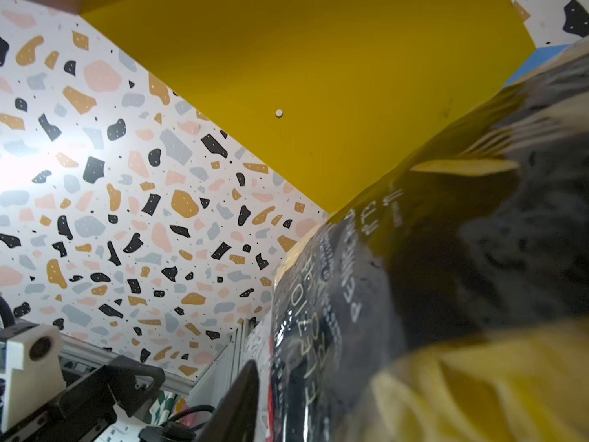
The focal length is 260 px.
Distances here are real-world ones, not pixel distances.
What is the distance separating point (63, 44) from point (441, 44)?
2.077ft

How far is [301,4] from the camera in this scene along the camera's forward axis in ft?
0.581

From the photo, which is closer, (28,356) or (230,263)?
(28,356)

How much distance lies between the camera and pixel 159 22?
0.577 ft

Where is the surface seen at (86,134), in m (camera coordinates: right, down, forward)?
(-0.418, -0.164, 0.564)

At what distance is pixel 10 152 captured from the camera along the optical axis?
0.567 m

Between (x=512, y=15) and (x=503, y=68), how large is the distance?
3.3 centimetres

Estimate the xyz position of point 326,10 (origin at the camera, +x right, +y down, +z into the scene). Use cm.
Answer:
(2.2, -13.4, 17.9)

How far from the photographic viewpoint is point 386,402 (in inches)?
2.90

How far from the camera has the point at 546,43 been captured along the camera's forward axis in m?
0.301

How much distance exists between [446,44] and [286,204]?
482 mm

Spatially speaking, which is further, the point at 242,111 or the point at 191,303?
the point at 191,303

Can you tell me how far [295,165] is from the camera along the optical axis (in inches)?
8.72

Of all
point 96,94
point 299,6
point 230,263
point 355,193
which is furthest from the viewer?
point 230,263

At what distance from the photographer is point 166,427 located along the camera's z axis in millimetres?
455

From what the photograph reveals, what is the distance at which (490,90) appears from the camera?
20.6cm

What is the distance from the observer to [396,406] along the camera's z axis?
68 millimetres

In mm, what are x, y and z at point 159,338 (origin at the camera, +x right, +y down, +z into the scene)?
(-377, 309, 770)

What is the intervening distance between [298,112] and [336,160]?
48 mm

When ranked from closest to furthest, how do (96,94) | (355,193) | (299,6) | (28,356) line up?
(299,6), (355,193), (28,356), (96,94)

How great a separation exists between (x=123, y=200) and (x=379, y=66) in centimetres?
61.9

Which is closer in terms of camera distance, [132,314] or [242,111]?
[242,111]

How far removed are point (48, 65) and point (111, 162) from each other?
0.178 metres
